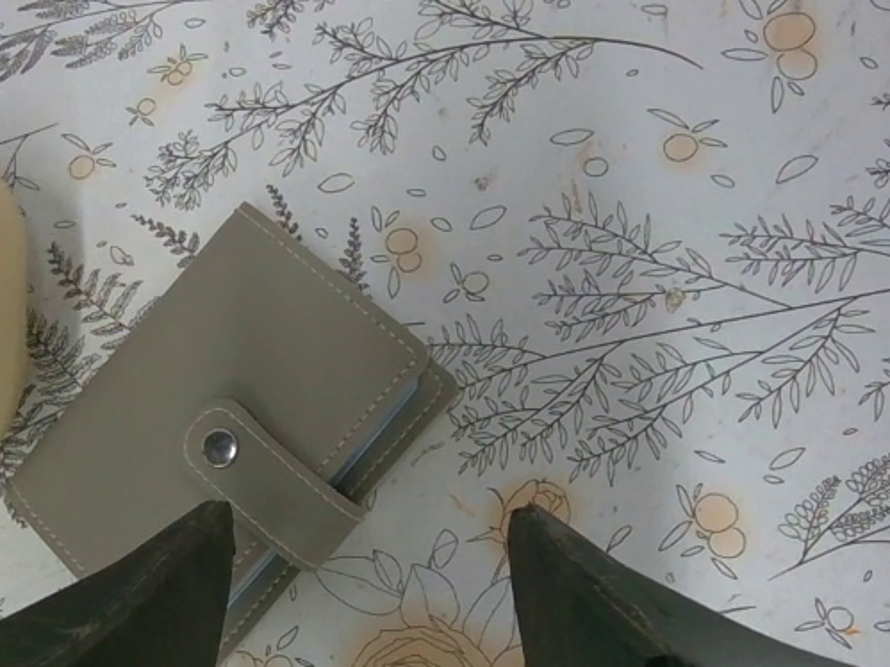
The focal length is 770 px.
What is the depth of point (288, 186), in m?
0.225
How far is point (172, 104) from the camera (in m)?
0.237
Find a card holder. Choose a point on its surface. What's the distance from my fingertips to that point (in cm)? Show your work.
Where the fingertips would meet: pixel (368, 523), depth ≈ 14.9 cm
Card holder: pixel (263, 396), depth ≈ 19.6 cm
Forward = object depth - fingertip depth = 19.6 - 14.9 = 4.7 cm
Right of the fingertips ≈ -2.7 cm
Down from the fingertips ≈ -2.6 cm
Distance = √(forward² + right² + down²) = √(4.7² + (-2.7)² + (-2.6)²) = 6.0 cm
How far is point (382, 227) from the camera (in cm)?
21.8
